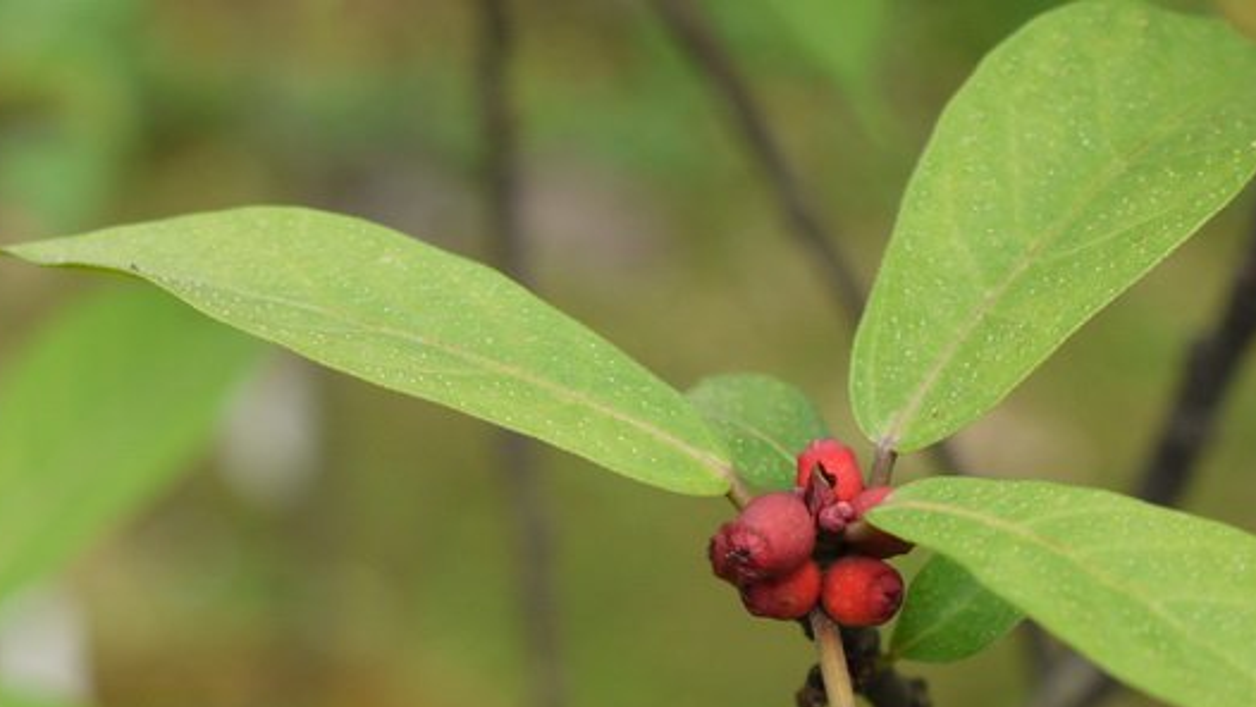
The distance from the camera to the green leaf seen at (x=1209, y=631) is 22.2 cm.
From where the picture was taken, the fruit cluster is about 24.5 cm away.
Seen from the camera, the red fruit seen at (x=762, y=540) lies at a depth of 23.9 cm.
The red fruit seen at (x=762, y=540) and the fruit cluster seen at (x=813, y=545) sit about 0.7 cm from each other.
The distance from the camera to point (x=1068, y=612) is 22.1 cm.
The camera is separated from point (x=1161, y=192) by 25.4 cm.
